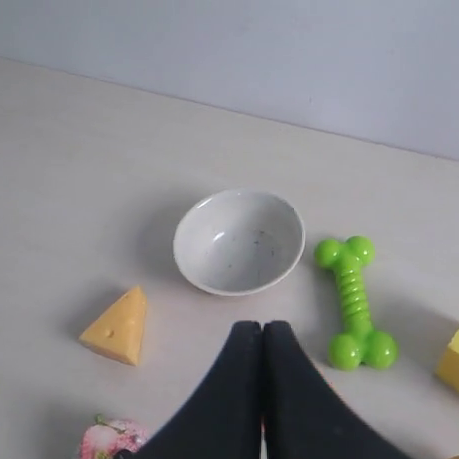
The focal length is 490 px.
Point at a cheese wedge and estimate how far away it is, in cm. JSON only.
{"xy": [115, 335], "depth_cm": 44.2}
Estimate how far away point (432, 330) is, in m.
0.45
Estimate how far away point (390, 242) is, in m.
0.52
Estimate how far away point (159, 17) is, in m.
0.59
